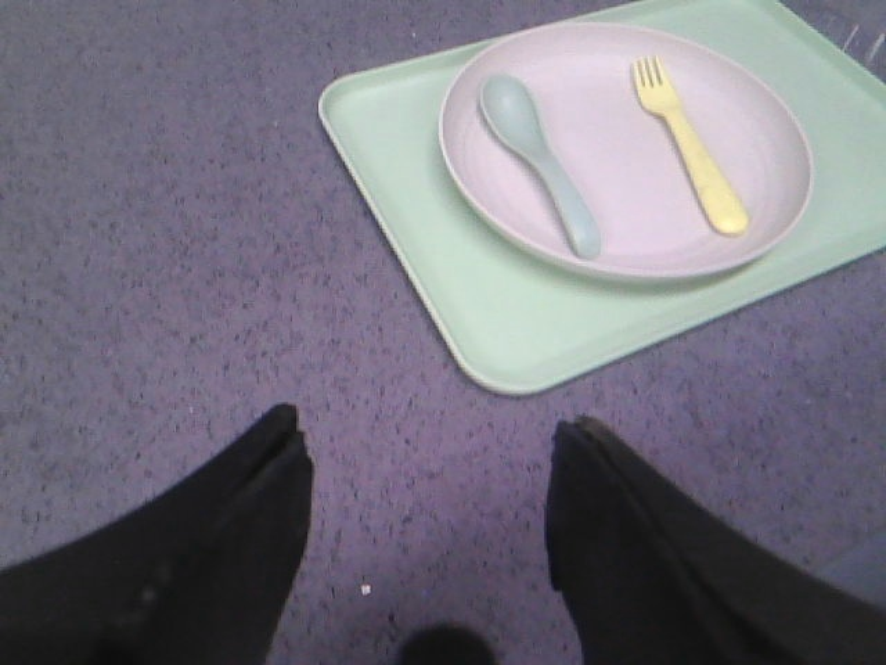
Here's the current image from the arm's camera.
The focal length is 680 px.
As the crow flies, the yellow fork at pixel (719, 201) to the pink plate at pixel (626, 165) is 2.4in.
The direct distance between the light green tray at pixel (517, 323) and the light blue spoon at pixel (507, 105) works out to 6.2in.
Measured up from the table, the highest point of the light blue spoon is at 0.9in.
